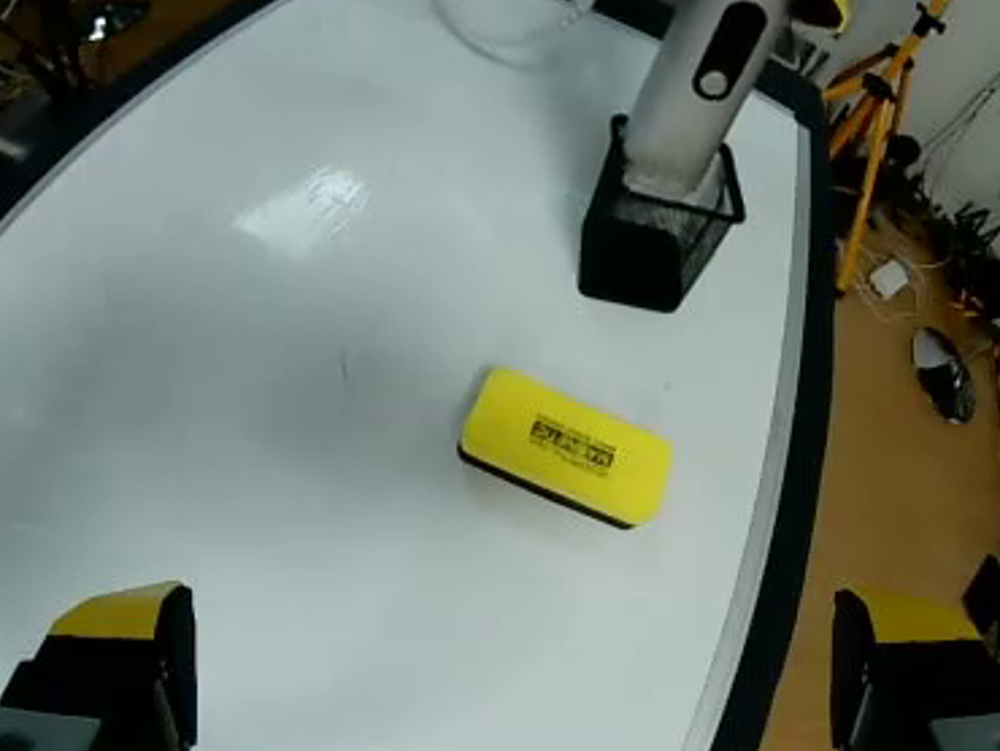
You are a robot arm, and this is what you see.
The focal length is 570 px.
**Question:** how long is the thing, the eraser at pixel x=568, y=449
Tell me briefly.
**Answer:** I'd put the eraser at pixel x=568, y=449 at 11.3cm.

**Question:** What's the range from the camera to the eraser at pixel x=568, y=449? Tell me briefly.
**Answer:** It's about 29.1cm away.

